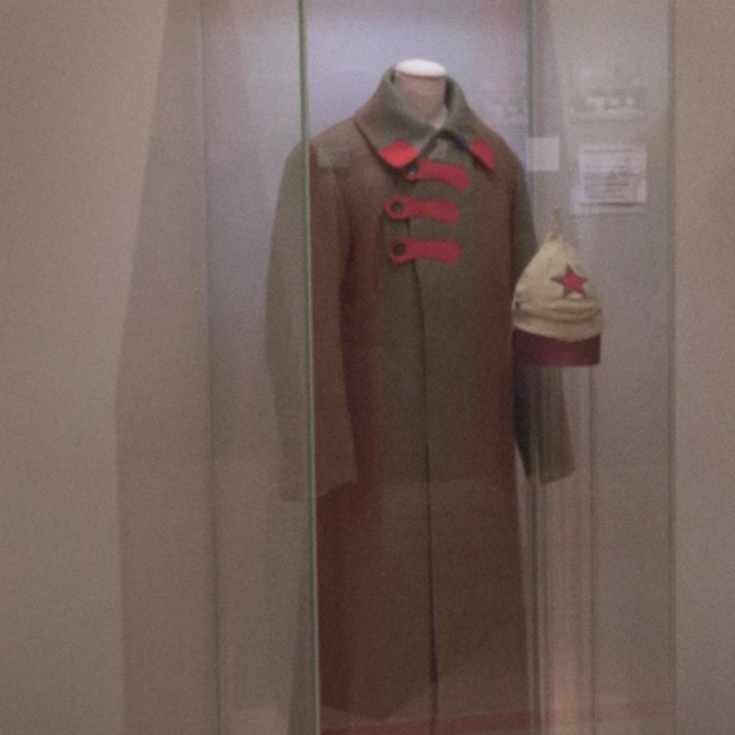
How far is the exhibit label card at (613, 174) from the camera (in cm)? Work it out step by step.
Opposite edges: (570, 189), (648, 189)
Real span ≈ 13.6 cm
Apparent span = 648 - 570 = 78 px
Focal length ≈ 2140 px
Distance from the camera = focal length * real span / apparent span = 2140 * 13.6 / 78 = 373.1 cm
